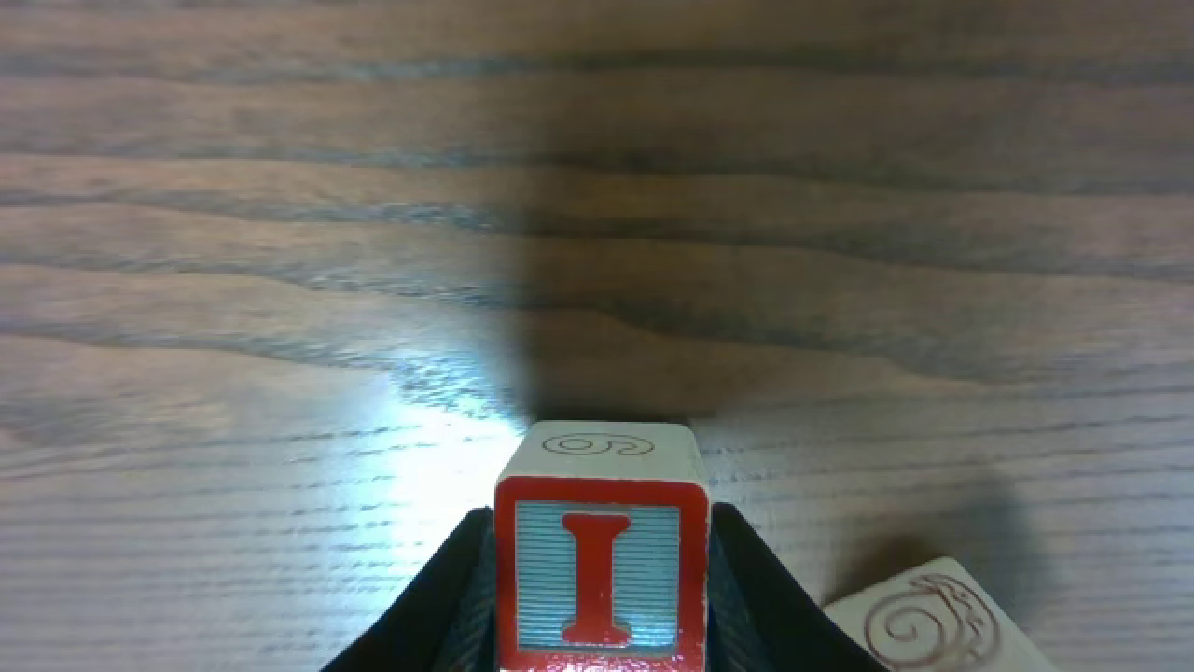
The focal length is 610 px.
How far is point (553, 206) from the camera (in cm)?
10.6
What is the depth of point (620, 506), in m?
0.08
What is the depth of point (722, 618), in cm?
6.3
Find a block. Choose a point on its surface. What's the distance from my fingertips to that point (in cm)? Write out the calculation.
Where the fingertips would meet: at (590, 555), depth ≈ 9.5 cm
Block: at (603, 493), depth ≈ 8.2 cm
Ahead = object depth - fingertip depth = 8.2 - 9.5 = -1.3 cm
Right of the fingertips ≈ 0.2 cm
Down from the fingertips ≈ -1.3 cm
Straight-line distance = sqrt(ahead^2 + right^2 + down^2) = sqrt((-1.3)^2 + 0.2^2 + (-1.3)^2) = 1.8 cm
